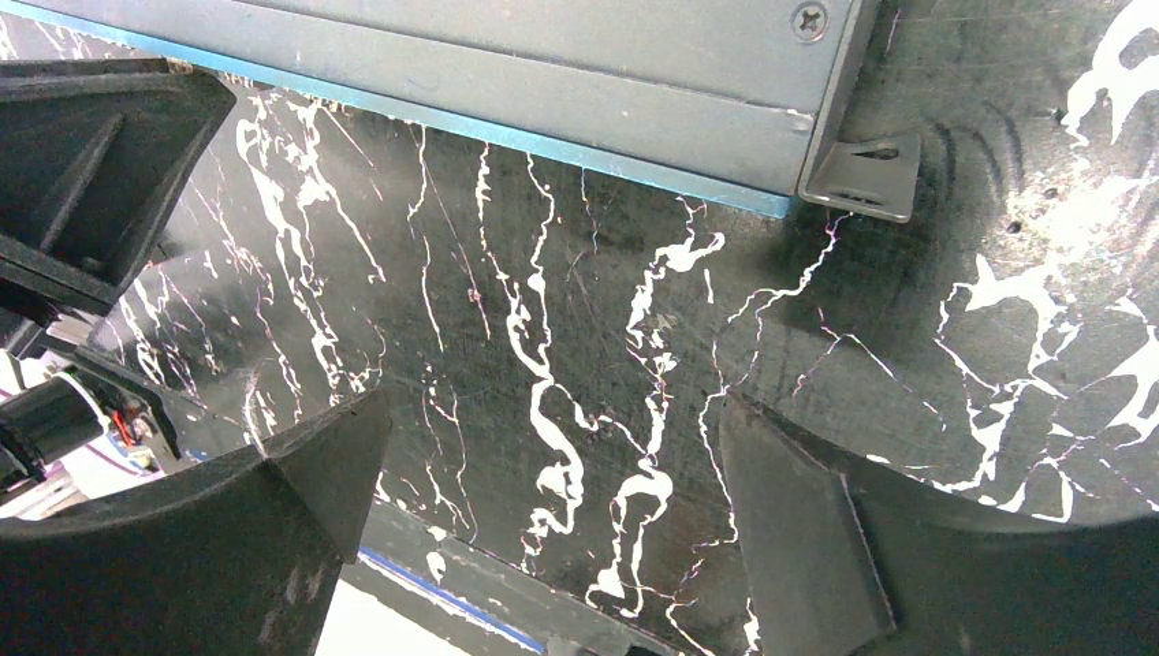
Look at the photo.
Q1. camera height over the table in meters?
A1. 0.160

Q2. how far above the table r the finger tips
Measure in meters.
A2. 0.061

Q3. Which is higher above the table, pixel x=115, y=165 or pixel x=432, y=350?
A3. pixel x=115, y=165

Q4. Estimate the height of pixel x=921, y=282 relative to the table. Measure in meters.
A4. 0.000

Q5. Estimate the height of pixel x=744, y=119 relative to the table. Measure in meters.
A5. 0.044

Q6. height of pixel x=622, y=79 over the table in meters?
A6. 0.044

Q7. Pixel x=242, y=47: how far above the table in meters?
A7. 0.044

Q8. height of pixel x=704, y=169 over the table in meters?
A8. 0.044

